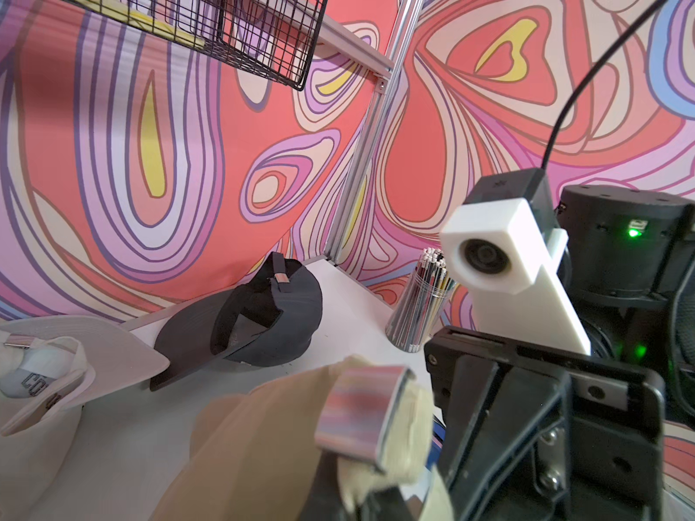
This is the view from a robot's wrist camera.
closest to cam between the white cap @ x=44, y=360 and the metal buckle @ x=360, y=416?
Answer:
the metal buckle
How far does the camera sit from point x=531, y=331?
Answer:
14.8 cm
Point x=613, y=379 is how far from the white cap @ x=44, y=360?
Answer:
51.4 cm
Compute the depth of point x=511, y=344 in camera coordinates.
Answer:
15.4 cm
